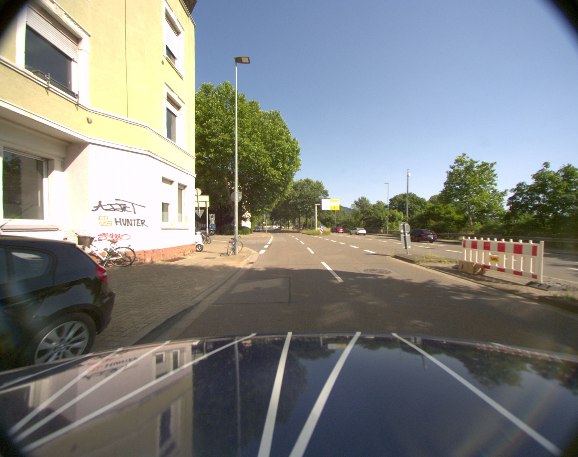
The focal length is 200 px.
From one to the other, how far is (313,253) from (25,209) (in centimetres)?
1211

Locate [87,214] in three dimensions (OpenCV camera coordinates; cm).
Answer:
(-639, -51, 640)

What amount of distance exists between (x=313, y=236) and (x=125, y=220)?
80.0ft

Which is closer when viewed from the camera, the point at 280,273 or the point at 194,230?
the point at 280,273

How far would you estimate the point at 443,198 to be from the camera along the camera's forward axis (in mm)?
26144

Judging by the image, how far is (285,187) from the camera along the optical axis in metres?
36.2

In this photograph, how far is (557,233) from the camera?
603 inches

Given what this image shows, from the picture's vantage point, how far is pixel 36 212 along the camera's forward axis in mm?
6137

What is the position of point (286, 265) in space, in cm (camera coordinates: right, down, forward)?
(-14, 150, 881)

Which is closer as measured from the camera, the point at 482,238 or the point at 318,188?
the point at 482,238

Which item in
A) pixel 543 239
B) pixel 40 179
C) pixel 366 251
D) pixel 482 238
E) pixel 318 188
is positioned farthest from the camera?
pixel 318 188

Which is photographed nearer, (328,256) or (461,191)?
(328,256)

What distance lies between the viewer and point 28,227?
578 cm

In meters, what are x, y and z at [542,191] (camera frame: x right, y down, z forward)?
(21.60, -3.32, 17.35)

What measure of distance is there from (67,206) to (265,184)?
1053 inches

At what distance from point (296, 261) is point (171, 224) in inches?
230

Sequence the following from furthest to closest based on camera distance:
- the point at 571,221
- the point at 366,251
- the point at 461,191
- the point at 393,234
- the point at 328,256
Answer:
1. the point at 393,234
2. the point at 461,191
3. the point at 571,221
4. the point at 366,251
5. the point at 328,256

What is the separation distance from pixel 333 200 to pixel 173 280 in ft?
135

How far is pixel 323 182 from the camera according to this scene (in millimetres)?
47239

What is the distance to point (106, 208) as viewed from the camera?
21.9 feet

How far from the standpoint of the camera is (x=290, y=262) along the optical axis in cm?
954

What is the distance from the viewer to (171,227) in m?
9.23

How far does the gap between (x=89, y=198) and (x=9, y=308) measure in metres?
6.40
